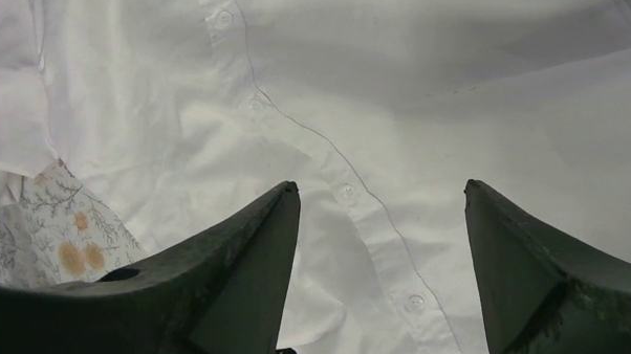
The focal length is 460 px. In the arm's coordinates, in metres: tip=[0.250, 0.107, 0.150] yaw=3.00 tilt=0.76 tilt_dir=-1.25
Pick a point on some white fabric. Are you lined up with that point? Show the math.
White fabric: pixel (358, 36)
Going straight down, the gripper lands at: (476, 117)
Gap right in the picture ≈ -0.076 m
Gap up in the picture ≈ 0.050 m
Picture right, in the arm's axes = (cos(yaw), sin(yaw)) = (cos(3.00), sin(3.00)) = (-0.990, 0.141)
Picture up, in the arm's axes = (-sin(yaw), cos(yaw)) = (-0.141, -0.990)
Move = gap right × picture right + gap up × picture up = -0.076 × (-0.990, 0.141) + 0.050 × (-0.141, -0.990) = (0.068, -0.060) m
Goal = tip + move = (0.250, 0.107) + (0.068, -0.060) = (0.318, 0.047) m
Length of the move = √(0.068² + (-0.060)²) = 0.091 m
Lined up (within 0.02 m)? 0.091 ≥ 0.02, so no
